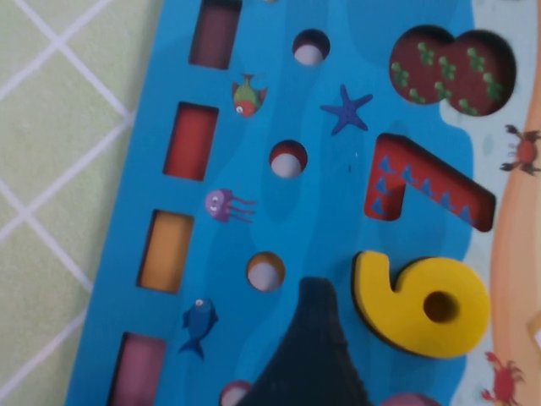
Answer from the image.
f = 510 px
Looking at this photo, what's the depth of the spot at x=322, y=258? -> 16.0 cm
how far is it the spot at x=322, y=258 to the spot at x=145, y=355 -> 6.3 cm
What's the range from the camera to the spot at x=363, y=356? -> 7.6 cm
How far do you reckon the spot at x=410, y=202 is from the spot at x=117, y=227? -> 9.4 cm
What depth does the camera see the spot at x=145, y=355 at? -> 16.3 cm
Estimate how far the spot at x=249, y=201 lies from the spot at x=263, y=250 in the physical scene. -> 1.6 cm
